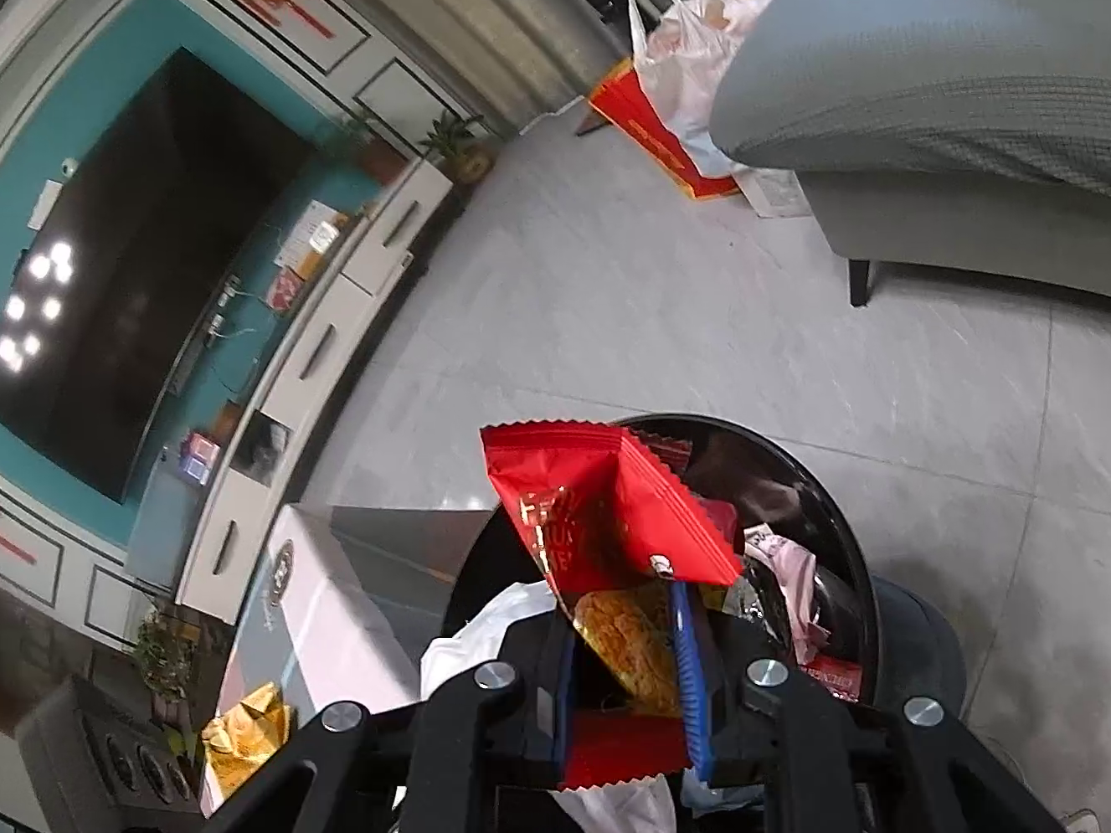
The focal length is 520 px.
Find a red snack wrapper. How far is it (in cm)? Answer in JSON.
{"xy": [599, 511], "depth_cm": 11.3}
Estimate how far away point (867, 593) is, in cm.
15.8
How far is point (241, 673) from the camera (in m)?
0.475
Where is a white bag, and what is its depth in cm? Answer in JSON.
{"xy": [683, 62], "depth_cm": 61.6}
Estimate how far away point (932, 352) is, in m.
0.614
